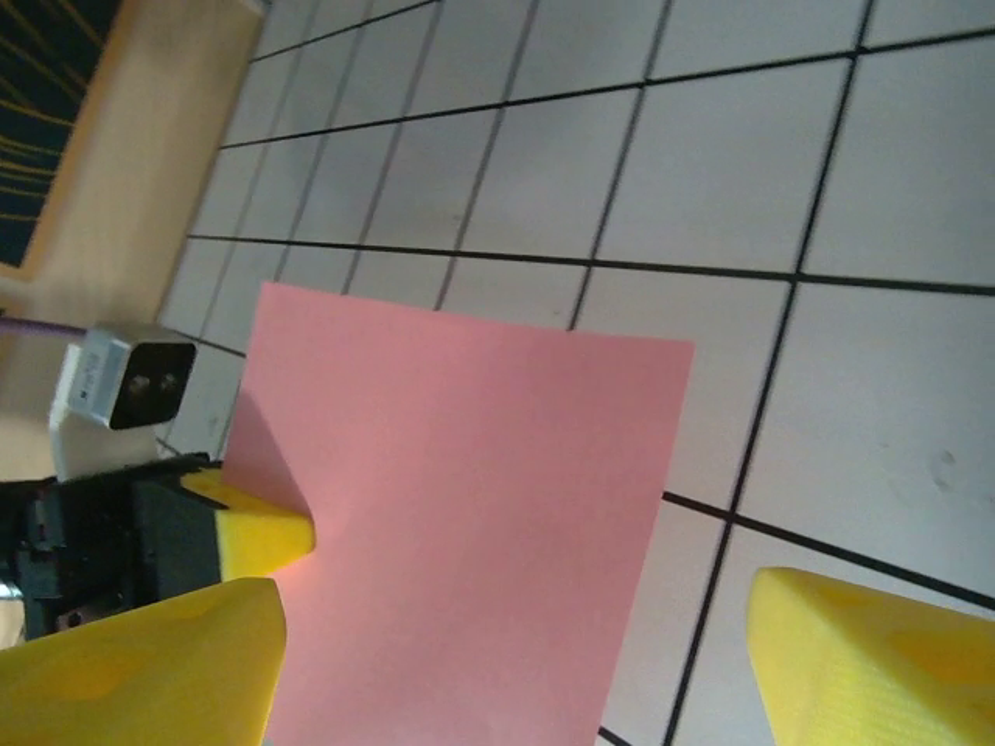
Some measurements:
What direction, left or right, puts the gripper in line with the pink paper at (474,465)? Format: JSON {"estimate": "left"}
How deep is the pink paper relative to the fingertips, in the gripper's pointing direction in mm? Format: JSON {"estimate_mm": 117}
